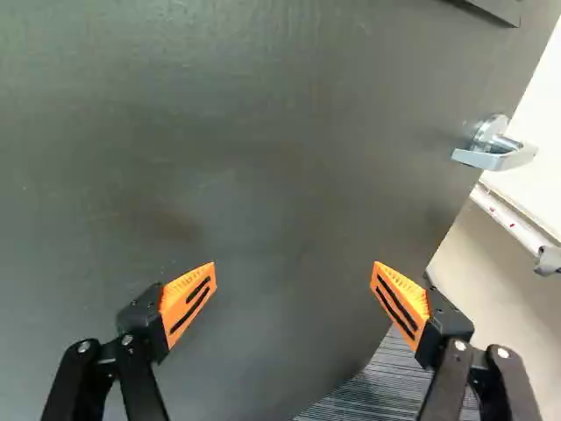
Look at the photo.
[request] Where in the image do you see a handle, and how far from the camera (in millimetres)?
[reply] x=490, y=158, 278 millimeters
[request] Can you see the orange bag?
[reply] nope
